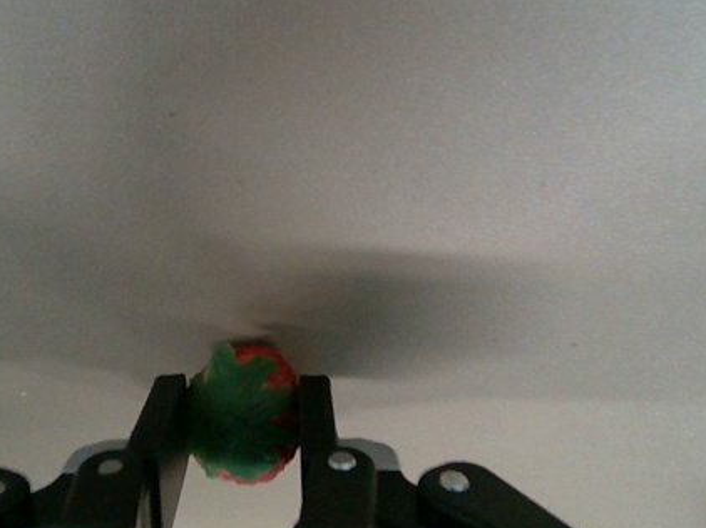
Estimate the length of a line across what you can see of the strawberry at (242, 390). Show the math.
True size ~ 3.2 cm
Endpoints: (242, 340), (242, 483)
Size in the image = 483 - 340 = 143 px
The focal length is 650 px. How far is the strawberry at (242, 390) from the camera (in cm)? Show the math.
Distance from the camera = focal length * true size / size in the image = 650 * 3.2 / 143 = 14.5 cm
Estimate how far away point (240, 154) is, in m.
0.136
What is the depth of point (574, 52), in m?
0.119
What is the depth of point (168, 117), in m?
0.133
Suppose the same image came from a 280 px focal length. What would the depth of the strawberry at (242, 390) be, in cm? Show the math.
Distance from the camera = focal length * true size / size in the image = 280 * 3.2 / 143 = 6.3 cm
